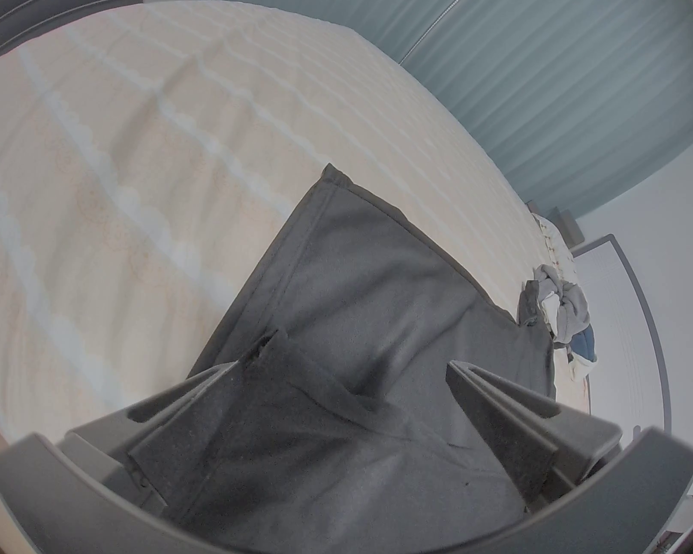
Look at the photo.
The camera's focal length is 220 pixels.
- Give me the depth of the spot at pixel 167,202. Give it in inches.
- around 4.3 inches
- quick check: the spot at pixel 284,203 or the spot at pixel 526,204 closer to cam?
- the spot at pixel 284,203
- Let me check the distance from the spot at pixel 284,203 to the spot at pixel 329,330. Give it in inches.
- around 3.8 inches
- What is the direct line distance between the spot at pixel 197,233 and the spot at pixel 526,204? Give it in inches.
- around 79.2 inches
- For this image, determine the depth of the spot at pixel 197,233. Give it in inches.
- around 4.5 inches
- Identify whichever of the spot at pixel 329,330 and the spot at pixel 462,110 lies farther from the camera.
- the spot at pixel 462,110
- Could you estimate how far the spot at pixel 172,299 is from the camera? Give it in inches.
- around 3.9 inches
